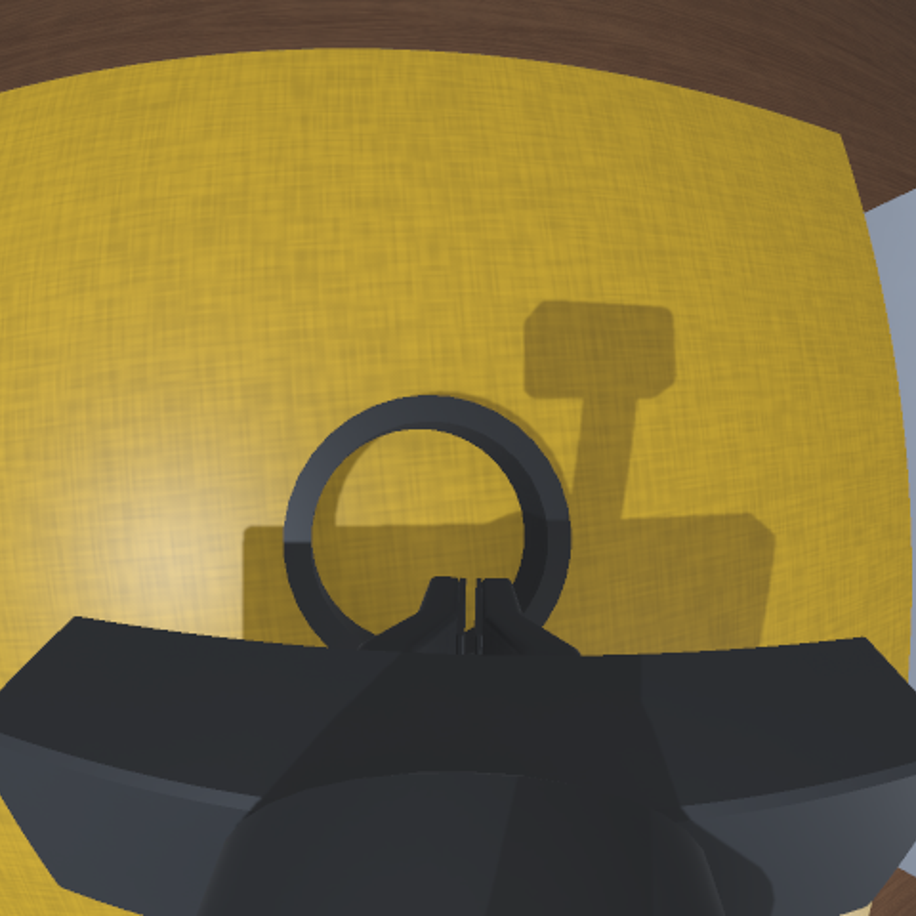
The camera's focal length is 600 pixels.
[request] How do I reposition the tool tip sideways and up or down so it's aimed at the roll of tape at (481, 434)?
[a] 0 cm right, 3 cm up [b] 0 cm right, 3 cm down
[reply] [a] 0 cm right, 3 cm up
[request] Please tell me how far I should go up or down in the tool frame to center on the surface at (722, 411).
[a] 3 cm up [b] 3 cm down
[reply] [a] 3 cm up
[request] Which way and how far, on each of its three axes, should the hand travel to reach the surface at (640, 436)?
[a] 7 cm right, 2 cm up, 8 cm forward [b] 7 cm right, 2 cm down, 8 cm forward [c] 7 cm left, 2 cm up, 8 cm forward [d] 7 cm left, 2 cm down, 8 cm forward
[reply] [a] 7 cm right, 2 cm up, 8 cm forward
